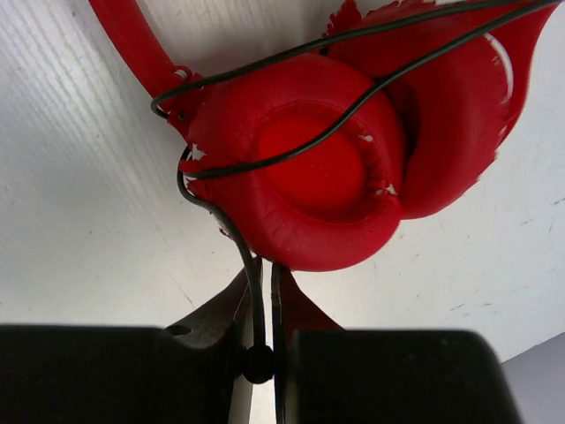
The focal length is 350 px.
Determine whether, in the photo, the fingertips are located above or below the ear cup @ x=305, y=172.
below

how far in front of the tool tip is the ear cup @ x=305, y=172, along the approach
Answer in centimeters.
0.7 cm

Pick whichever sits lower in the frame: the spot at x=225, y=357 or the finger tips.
the spot at x=225, y=357

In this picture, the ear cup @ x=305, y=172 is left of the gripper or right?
right

